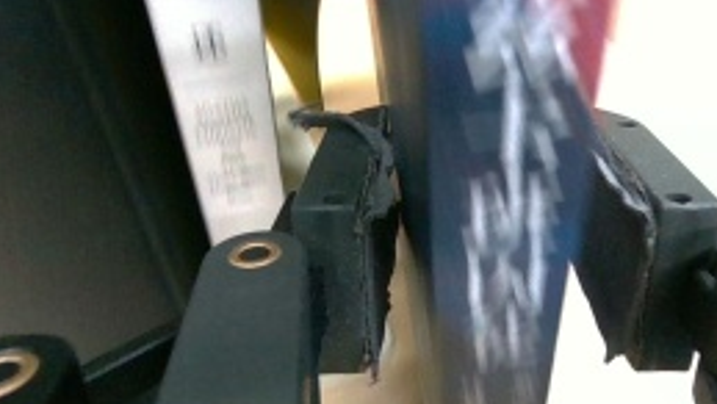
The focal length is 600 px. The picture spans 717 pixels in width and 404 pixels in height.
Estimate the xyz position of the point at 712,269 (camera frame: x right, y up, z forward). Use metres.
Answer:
(0.046, -0.009, 0.073)

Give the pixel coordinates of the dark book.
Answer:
[6, 120]

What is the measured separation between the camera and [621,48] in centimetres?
28.9

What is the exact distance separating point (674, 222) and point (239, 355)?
54 mm

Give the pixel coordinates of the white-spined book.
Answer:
(200, 51)

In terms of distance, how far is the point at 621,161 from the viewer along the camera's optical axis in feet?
0.281

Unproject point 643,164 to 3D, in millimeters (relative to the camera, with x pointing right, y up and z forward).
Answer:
(42, 5, 83)

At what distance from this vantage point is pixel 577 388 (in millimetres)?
159

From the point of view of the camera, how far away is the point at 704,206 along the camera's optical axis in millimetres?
71

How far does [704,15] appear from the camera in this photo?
31.8 centimetres

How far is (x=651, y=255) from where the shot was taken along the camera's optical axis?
0.074m

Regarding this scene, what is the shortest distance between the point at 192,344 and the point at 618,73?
0.264m

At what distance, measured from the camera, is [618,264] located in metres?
0.081

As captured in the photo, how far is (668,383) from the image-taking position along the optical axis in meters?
0.159
